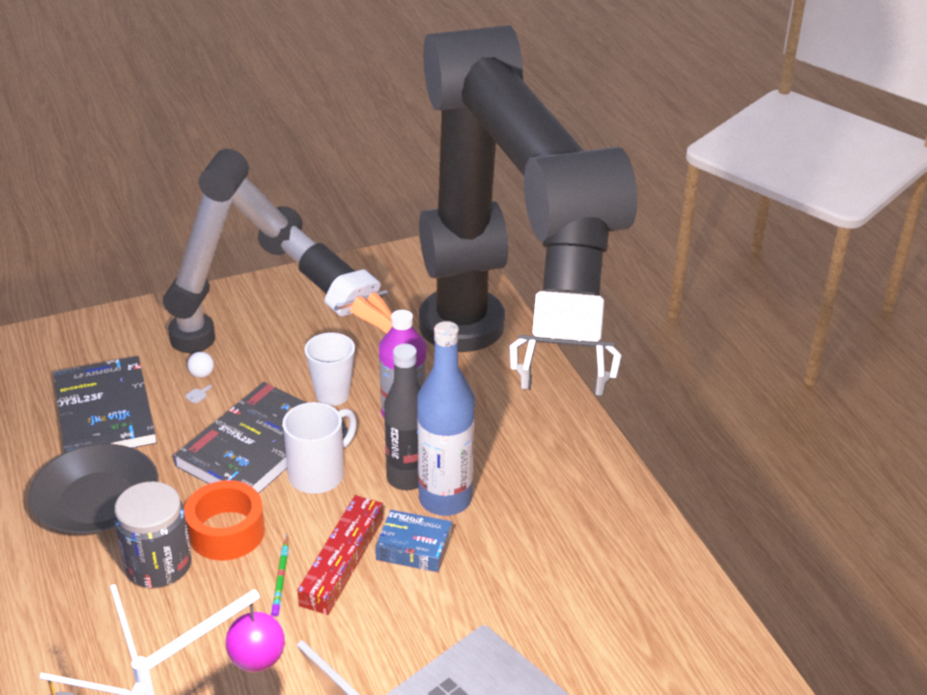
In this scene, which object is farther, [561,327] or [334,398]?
[334,398]

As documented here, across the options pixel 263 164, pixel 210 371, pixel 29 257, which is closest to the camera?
pixel 210 371

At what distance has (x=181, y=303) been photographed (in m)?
2.109

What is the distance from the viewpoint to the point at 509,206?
12.164ft

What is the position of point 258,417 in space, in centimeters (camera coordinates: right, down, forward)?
(-30.4, 10.4, 201.5)

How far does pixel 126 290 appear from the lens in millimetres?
3385

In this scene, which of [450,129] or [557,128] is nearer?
[557,128]

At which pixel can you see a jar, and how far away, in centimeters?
[153,535], 172.4 centimeters

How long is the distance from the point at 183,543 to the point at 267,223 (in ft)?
1.813

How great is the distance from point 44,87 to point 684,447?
2.396m

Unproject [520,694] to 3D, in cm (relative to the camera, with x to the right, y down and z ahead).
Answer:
(7.0, 42.1, 164.6)

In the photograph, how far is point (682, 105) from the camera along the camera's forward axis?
4.162 meters

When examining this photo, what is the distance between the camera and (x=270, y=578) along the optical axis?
1.801m

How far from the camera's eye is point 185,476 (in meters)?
1.950

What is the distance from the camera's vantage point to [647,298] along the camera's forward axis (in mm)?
3384

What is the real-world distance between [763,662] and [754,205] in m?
2.212

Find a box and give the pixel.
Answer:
[340, 555]

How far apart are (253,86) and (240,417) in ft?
7.919

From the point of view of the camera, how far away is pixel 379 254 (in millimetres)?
2391
